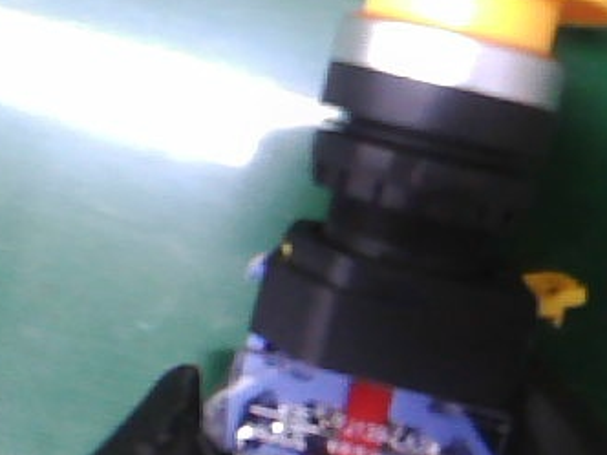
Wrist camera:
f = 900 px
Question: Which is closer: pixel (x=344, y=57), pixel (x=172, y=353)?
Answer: pixel (x=344, y=57)

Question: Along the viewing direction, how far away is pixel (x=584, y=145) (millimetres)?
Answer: 130

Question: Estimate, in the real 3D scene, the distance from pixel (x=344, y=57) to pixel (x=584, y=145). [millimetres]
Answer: 48

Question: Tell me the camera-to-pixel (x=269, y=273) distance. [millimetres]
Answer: 102

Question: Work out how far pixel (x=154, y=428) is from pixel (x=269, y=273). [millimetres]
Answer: 20

